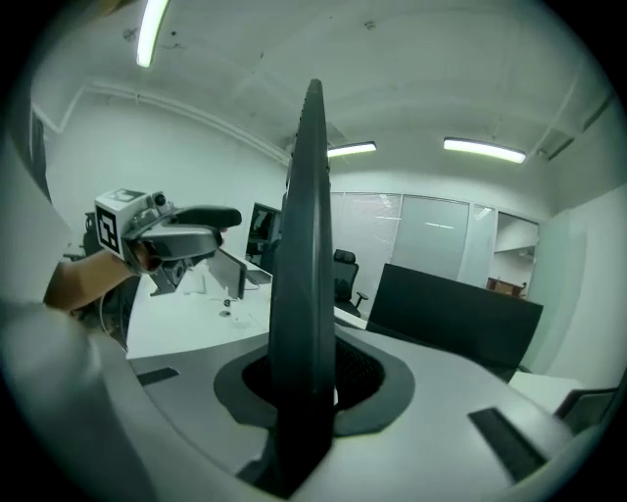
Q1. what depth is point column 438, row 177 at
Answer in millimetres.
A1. around 1994 millimetres

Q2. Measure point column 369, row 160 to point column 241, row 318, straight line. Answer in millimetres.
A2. around 3393 millimetres

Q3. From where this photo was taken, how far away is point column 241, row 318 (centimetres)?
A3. around 65.6 centimetres

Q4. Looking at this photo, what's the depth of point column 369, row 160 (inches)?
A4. around 105.8 inches

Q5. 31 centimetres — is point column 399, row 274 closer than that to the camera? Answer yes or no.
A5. no

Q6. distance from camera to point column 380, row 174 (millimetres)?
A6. around 2586 millimetres

